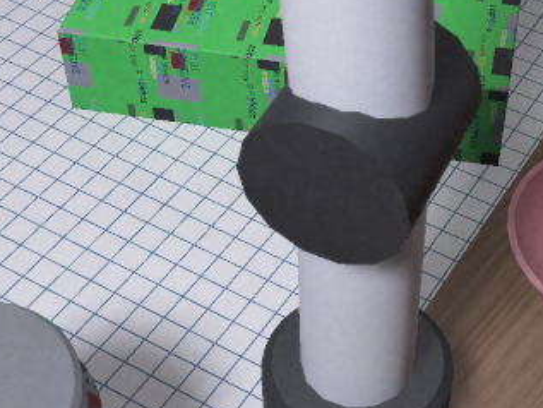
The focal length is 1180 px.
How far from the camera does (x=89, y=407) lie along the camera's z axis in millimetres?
366

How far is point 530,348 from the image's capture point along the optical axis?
0.480 metres

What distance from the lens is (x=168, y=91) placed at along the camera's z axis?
0.564 m

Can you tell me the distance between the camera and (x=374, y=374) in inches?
16.13

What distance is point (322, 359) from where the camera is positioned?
1.345 feet

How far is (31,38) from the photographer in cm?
62.6

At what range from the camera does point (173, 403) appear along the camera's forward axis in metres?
0.471
